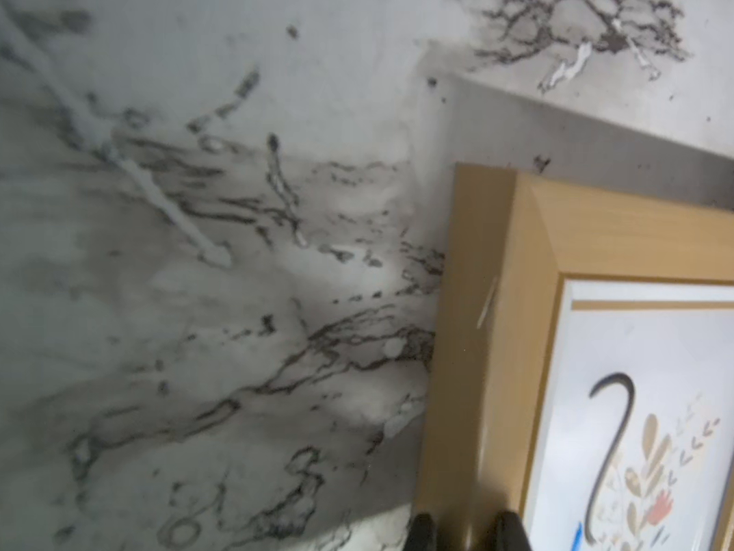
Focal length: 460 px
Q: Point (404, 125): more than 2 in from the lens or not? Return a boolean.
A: true
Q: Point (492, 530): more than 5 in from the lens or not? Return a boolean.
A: false
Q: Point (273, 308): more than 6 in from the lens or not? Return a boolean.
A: false
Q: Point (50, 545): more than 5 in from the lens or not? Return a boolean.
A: false
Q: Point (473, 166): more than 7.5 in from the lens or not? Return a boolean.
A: false
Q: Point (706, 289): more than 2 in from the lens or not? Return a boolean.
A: true
